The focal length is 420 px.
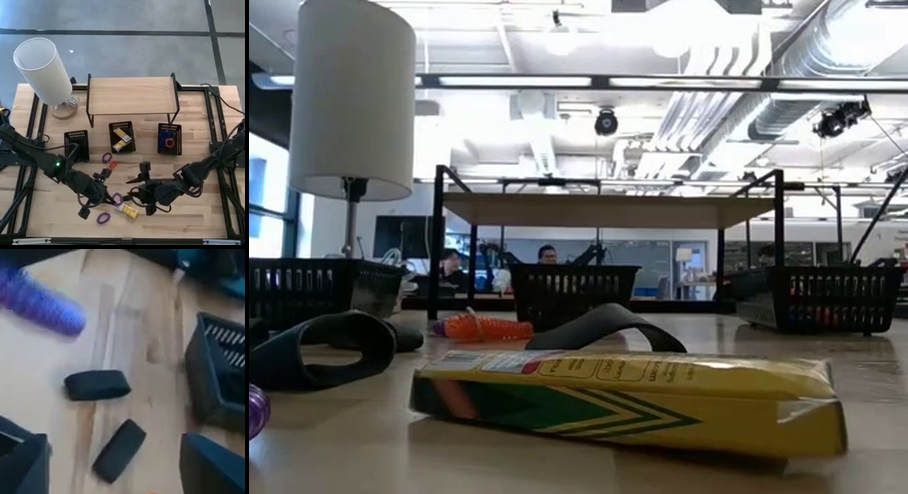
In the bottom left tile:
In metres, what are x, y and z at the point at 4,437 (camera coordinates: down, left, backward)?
(0.048, 0.085, -0.294)

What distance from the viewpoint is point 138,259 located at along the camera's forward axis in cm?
54.3

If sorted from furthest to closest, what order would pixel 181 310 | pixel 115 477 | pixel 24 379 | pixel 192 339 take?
pixel 181 310
pixel 192 339
pixel 24 379
pixel 115 477

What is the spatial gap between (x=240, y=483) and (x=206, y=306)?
0.48 meters

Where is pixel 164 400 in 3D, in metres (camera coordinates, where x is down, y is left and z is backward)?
(0.028, -0.039, -0.408)

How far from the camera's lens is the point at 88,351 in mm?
404

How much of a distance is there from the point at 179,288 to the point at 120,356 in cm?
17.0

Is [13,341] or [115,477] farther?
[13,341]

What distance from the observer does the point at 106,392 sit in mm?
369

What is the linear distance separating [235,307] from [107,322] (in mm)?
208

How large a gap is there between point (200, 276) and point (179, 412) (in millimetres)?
226

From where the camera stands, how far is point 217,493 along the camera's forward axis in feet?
0.28

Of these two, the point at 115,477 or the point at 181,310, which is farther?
the point at 181,310

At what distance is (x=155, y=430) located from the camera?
0.38 m

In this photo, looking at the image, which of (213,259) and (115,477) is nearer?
(115,477)

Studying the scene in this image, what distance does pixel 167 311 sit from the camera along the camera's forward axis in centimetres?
50.0

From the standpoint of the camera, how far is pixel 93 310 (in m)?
0.45

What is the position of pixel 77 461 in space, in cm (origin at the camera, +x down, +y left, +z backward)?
(7.0, 3.5, -32.6)

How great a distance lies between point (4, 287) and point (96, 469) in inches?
8.77

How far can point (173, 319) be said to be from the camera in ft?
1.63

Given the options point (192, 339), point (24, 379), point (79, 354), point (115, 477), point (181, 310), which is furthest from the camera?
point (181, 310)

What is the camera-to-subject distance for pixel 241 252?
171mm

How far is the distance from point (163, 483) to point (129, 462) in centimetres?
3.8
